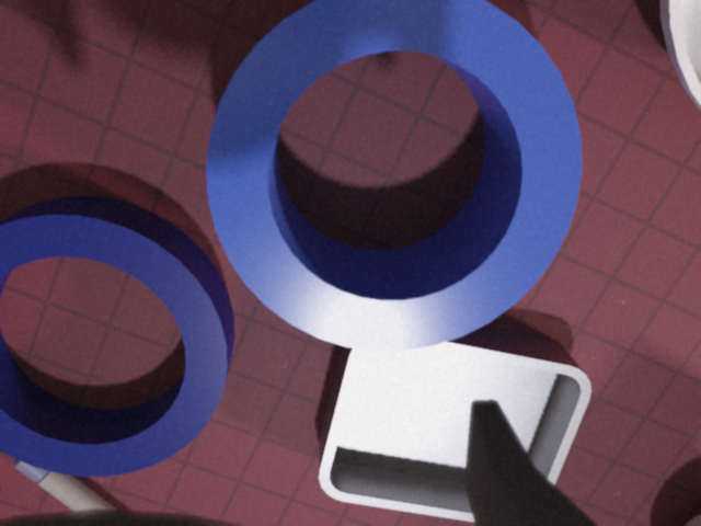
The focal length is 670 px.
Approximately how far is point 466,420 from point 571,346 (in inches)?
2.10

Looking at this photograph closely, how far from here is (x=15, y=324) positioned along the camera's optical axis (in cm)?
26.2

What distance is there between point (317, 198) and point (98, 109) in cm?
8.3

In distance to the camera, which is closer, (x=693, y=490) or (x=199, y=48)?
(x=199, y=48)

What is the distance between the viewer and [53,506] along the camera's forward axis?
29.4 centimetres

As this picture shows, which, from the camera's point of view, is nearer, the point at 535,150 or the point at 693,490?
the point at 535,150

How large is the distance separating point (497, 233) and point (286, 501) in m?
0.162

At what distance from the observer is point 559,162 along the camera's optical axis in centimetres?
20.0

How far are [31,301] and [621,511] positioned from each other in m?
0.271

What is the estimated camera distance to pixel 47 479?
276mm

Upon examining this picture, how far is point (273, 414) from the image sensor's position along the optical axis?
28.2 cm

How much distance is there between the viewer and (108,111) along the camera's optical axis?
0.772ft

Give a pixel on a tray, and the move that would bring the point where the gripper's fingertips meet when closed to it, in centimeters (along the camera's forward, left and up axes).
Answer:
[429, 415], offset (15.1, -5.7, -2.8)

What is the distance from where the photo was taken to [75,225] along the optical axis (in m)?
0.224

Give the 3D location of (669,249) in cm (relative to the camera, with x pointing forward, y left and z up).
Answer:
(26.3, -12.5, 0.5)

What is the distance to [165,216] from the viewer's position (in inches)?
9.83

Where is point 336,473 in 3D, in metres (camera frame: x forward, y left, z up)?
(0.279, 0.006, -0.088)

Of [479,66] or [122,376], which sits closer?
[479,66]
